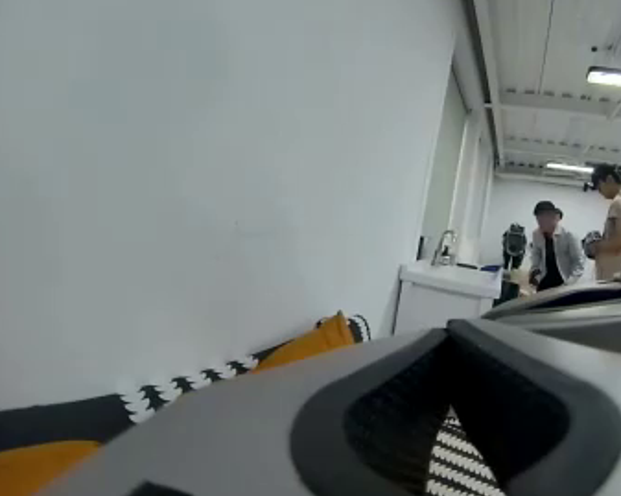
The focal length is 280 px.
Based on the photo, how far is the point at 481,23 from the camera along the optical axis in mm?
1909

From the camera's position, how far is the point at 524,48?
2.125 m

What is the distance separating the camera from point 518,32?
1.910 metres

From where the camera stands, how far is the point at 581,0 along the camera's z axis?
1.132 meters

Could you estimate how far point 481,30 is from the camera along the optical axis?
2023mm

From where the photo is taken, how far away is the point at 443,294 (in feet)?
5.121
